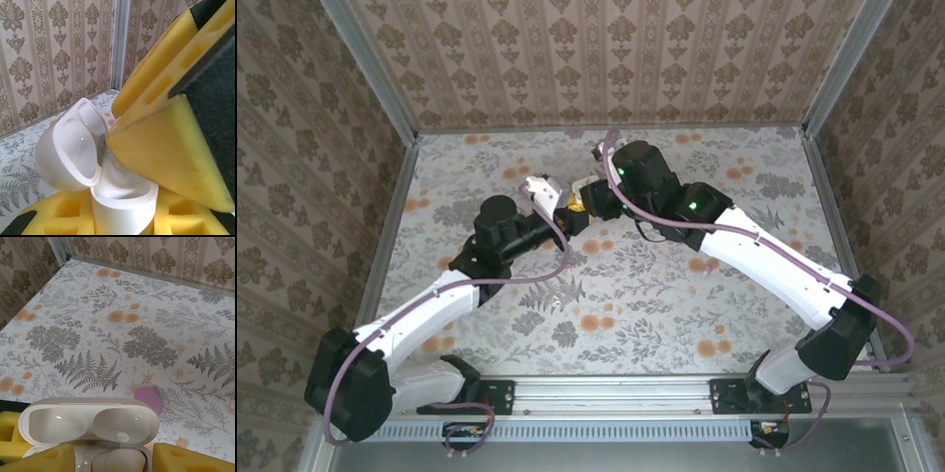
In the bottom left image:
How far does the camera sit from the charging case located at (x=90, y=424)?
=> Approximately 9.2 cm.
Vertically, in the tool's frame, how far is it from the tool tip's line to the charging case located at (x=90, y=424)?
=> Up by 1.2 cm.
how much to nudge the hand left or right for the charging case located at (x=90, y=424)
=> Left by 1.0 cm.
